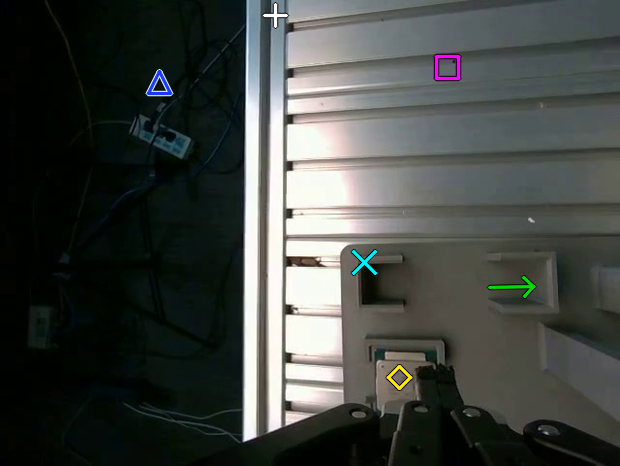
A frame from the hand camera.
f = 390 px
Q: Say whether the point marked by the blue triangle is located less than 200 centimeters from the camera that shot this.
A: Yes
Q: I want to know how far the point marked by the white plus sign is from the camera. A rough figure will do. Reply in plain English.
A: 32 centimeters.
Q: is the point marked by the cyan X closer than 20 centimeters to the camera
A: No
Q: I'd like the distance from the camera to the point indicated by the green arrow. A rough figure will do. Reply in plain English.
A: It's roughly 26 centimeters from the lens.
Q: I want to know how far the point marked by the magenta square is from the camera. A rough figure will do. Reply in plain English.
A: Maybe 29 centimeters.
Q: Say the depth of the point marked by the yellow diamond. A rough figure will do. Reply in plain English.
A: Roughly 27 centimeters from the viewpoint.
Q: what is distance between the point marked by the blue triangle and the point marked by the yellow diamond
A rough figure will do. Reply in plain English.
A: I'd say 128 centimeters.
